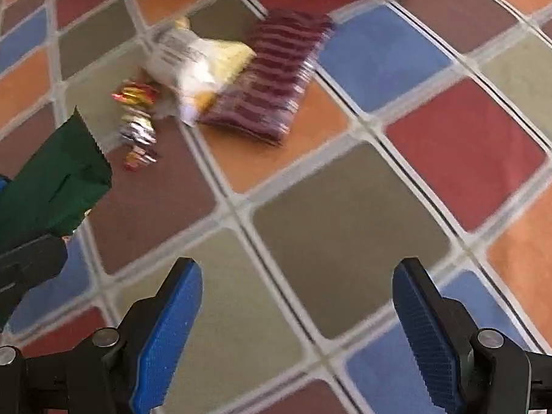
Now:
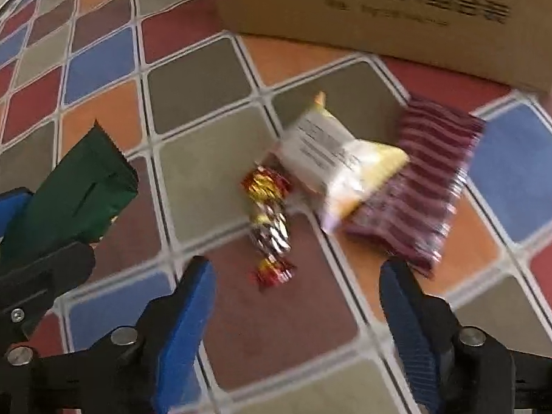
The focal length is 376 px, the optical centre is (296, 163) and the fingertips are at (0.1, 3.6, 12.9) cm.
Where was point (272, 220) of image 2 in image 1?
[134, 117]
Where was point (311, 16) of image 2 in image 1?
out of view
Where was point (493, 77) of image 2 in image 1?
out of view
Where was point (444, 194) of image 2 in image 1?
[291, 78]
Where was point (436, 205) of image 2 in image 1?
[282, 87]
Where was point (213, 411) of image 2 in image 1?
[100, 296]
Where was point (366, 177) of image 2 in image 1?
[214, 70]
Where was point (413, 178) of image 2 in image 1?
[262, 69]
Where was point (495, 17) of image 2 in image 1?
out of view
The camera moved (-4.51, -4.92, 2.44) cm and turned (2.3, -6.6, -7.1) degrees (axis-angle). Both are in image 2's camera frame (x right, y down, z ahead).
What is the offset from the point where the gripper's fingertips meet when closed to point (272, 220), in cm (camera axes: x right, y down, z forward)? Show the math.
In image 1: (134, 117)
Lens distortion: significant, but it mostly cancels in the depth
Corrected for the turn = (134, 117) rotated by (-2.3, 6.6, 7.1) degrees = (189, 118)
Disparity in y = 118 − 220 = -102 px
Pixels from centre = 118 − 163 = -45 px
Depth = (focal length × move down − pixels from centre × move ahead) ÷ disparity = (376 × (-4.92) − (-45) × 2.44) ÷ (-102) = (-1849.92 − (-109.8)) ÷ (-102) = -1740.12 ÷ (-102) = 17.1 cm
Right of the camera = (x − centre x) × depth ÷ focal length = (272 − 296) × 17.1 ÷ 376 = -1.1 cm
Down from the camera = (y − centre y) × depth ÷ focal length = (220 − 163) × 17.1 ÷ 376 = 2.6 cm
From the fingertips = (right, down, depth) − fingertips = (-1.1, 2.6, 17.1) − (0.1, 3.6, 12.9) = (-1.2, -1.0, 4.2) cm
Would the fingertips close on that exact spot? no
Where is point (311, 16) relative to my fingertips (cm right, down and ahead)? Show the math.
In image 1: out of view, so can't triangulate
Depth by eye ≈ 21.7 cm
Right of the camera ≈ 0.9 cm
Down from the camera ≈ -9.0 cm
From the fingertips = (right, down, depth) − fingertips = (0.9, -9.0, 21.7) − (0.1, 3.6, 12.9) = (0.8, -12.6, 8.8) cm
Would the fingertips close on that exact spot? no
